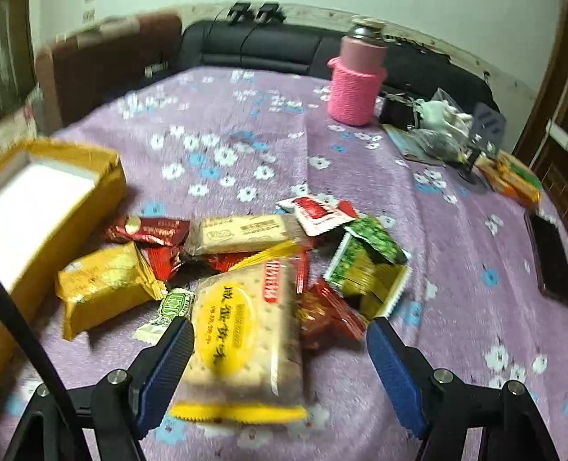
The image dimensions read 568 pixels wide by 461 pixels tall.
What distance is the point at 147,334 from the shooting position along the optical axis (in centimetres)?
13.7

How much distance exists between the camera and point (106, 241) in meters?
0.205

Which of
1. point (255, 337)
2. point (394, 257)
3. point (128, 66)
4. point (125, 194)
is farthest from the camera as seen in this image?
point (128, 66)

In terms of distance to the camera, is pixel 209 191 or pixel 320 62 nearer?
pixel 209 191

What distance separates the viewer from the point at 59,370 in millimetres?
122

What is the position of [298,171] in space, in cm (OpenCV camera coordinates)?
(1.6, -6.4, 29.6)

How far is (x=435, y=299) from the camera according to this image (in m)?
0.201

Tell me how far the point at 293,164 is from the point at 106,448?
29.7cm

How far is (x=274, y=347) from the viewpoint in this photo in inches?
4.64

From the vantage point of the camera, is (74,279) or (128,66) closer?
(74,279)

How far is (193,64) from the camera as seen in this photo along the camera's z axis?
50.34 inches

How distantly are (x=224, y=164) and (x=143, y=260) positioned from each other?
0.475ft

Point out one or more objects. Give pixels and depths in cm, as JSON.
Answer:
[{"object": "pink flask", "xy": [358, 76], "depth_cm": 35.0}, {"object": "purple flowered worktop", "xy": [374, 459], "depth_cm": 11.4}, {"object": "red-and-white sachet", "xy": [320, 213], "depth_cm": 21.9}, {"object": "shallow box", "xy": [58, 211], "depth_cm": 21.6}, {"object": "orange carton", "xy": [513, 177], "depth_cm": 31.7}, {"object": "pale biscuit bar", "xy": [238, 231], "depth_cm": 20.4}]

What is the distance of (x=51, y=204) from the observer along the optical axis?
22.1cm

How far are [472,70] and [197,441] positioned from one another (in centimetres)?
178.7

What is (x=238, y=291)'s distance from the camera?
14.6cm

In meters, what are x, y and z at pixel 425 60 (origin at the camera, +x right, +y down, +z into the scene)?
(0.712, -0.871, 1.071)

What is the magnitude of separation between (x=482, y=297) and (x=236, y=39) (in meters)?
1.493
